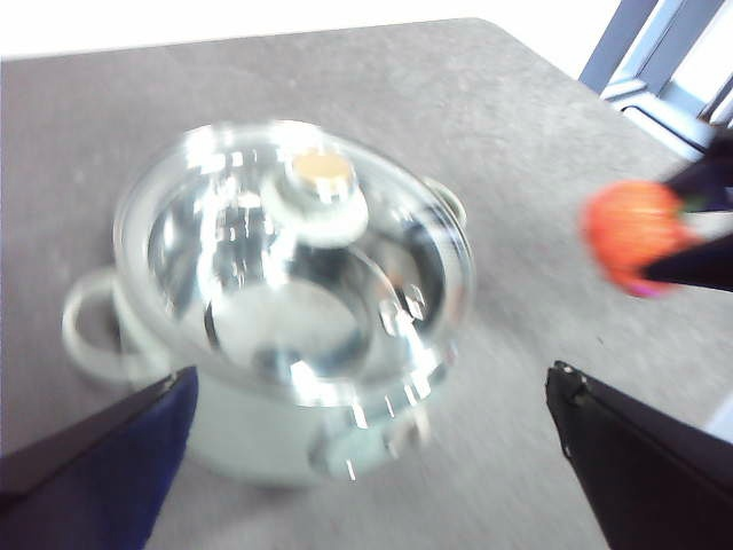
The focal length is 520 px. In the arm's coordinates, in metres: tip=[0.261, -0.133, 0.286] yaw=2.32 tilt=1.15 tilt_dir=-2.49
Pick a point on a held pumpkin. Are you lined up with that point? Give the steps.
Held pumpkin: at (632, 235)
Spot straight below the gripper: below the picture
Offset right in the picture ≈ 0.157 m
Offset up in the picture ≈ 0.147 m
Picture right, in the arm's axes = (cos(yaw), sin(yaw)) = (cos(2.32), sin(2.32)) = (-0.681, 0.732)
Picture up, in the arm's axes = (-sin(yaw), cos(yaw)) = (-0.732, -0.681)
Move = offset right × picture right + offset up × picture up = 0.157 × (-0.681, 0.732) + 0.147 × (-0.732, -0.681) = (-0.215, 0.015) m
New position = tip + move = (0.261, -0.133) + (-0.215, 0.015) = (0.046, -0.118) m
Distance to move = √((-0.215)² + 0.015²) = 0.216 m
Lined up (within 0.02 m)? 0.216 ≥ 0.02, so no
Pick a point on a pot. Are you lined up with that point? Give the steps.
Pot: at (139, 345)
Spot straight below the gripper: below the picture
Offset right in the picture ≈ -0.104 m
Offset up in the picture ≈ 0.106 m
Picture right, in the arm's axes = (cos(yaw), sin(yaw)) = (cos(2.32), sin(2.32)) = (-0.681, 0.732)
Picture up, in the arm's axes = (-sin(yaw), cos(yaw)) = (-0.732, -0.681)
Move = offset right × picture right + offset up × picture up = -0.104 × (-0.681, 0.732) + 0.106 × (-0.732, -0.681) = (-0.007, -0.148) m
New position = tip + move = (0.261, -0.133) + (-0.007, -0.148) = (0.254, -0.281) m
Distance to move = √((-0.007)² + (-0.148)²) = 0.148 m
Lined up (within 0.02 m)? 0.148 ≥ 0.02, so no
